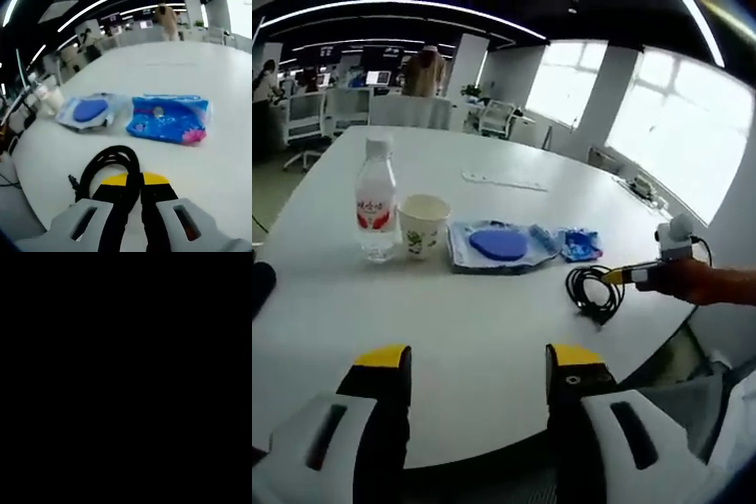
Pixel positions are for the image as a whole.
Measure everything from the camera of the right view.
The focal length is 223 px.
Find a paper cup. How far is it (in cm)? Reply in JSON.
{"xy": [425, 224], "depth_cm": 27.9}
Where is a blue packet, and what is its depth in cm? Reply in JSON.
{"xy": [581, 245], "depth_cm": 46.4}
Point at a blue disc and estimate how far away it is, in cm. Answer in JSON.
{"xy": [500, 245], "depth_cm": 38.6}
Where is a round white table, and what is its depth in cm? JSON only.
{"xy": [452, 325], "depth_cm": 26.2}
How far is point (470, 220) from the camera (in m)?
0.442
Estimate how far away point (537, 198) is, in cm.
62.8
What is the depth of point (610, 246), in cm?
53.9
